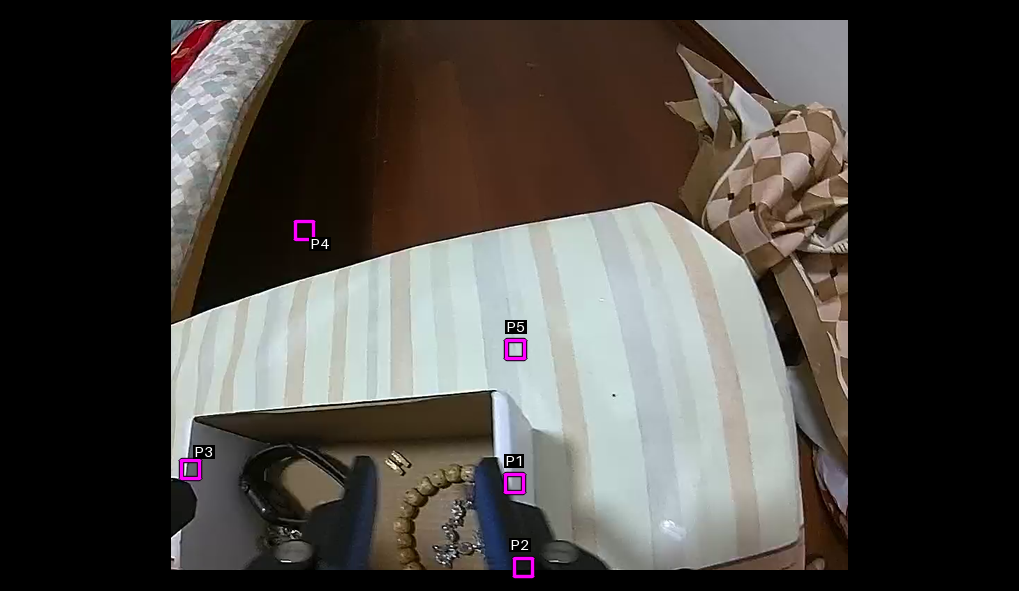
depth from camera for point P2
I'd say 0.073 m.

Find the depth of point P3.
I'd say 0.168 m.

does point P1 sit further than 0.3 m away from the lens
No.

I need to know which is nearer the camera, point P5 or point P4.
The closer one is point P5.

